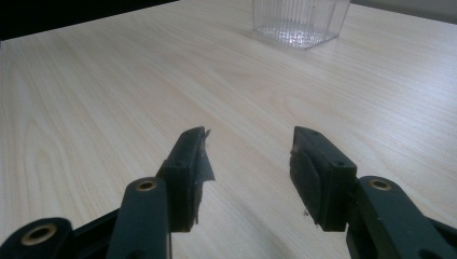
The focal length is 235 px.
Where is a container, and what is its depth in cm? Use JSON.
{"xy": [301, 17], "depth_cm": 27.2}
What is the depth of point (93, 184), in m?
0.15
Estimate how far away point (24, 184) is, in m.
0.16
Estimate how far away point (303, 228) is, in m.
0.13
